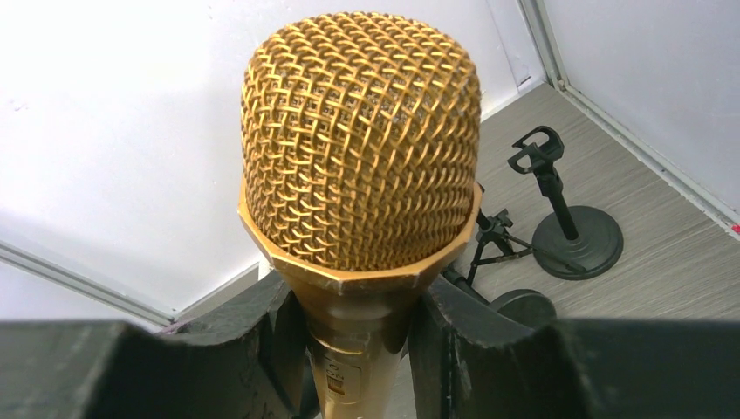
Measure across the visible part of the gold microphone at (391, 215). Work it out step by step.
Real size ≈ 5.2 cm
Edge pixels: (240, 215), (476, 215)
Size in the image = 476 - 240 = 236 px
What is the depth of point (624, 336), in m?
0.032
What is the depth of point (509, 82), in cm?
77.5
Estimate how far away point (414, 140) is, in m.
0.066
